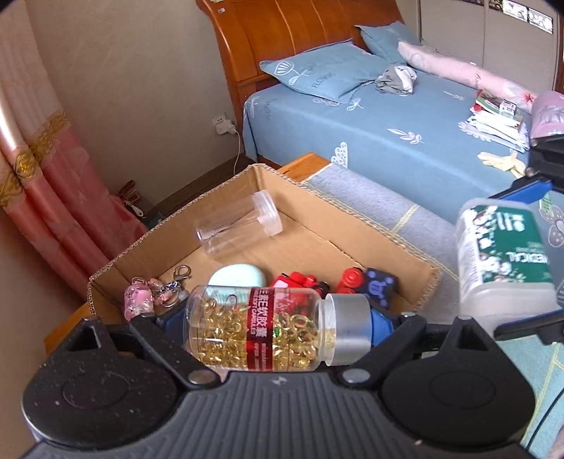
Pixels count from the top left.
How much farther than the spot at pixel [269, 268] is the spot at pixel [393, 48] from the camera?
948 mm.
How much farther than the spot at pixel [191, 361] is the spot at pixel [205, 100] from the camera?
1064 mm.
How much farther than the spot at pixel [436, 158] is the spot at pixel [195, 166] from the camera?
709 mm.
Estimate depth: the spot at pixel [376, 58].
1112 mm.
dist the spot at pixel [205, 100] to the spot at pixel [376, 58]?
937 mm.
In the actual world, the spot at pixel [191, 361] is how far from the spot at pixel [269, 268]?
219 mm.
